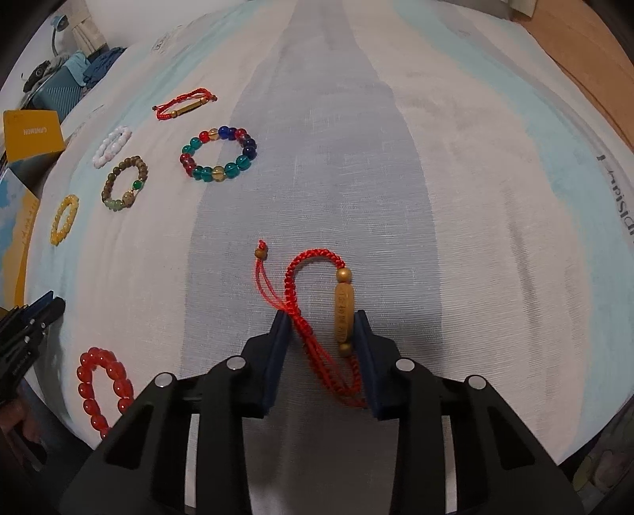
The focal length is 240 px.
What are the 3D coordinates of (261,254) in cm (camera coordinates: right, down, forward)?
(-3.4, -0.2, 13.0)

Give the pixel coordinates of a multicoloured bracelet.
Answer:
(218, 155)

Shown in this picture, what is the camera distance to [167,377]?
0.07 m

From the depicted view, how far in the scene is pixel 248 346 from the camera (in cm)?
8.8

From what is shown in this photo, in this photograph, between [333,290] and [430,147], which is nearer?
[333,290]

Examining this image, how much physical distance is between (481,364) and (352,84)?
25.6cm

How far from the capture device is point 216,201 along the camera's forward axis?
14.7 cm

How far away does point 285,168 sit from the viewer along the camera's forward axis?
0.15 metres

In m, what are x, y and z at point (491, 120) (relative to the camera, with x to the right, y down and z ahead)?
(0.171, -0.140, 0.175)

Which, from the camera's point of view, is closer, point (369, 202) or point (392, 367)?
point (392, 367)

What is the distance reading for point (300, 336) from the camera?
114mm

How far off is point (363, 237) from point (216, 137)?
14.9cm

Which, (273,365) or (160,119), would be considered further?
(160,119)

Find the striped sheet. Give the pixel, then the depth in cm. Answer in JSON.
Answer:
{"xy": [476, 198], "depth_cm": 14.0}

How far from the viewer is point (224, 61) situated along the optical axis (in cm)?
27.3

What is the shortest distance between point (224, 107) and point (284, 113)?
0.07 metres

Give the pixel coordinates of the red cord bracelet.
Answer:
(343,313)

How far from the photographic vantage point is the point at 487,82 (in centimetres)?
21.7

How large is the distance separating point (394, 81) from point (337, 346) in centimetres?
25.5

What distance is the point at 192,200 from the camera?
0.15 meters
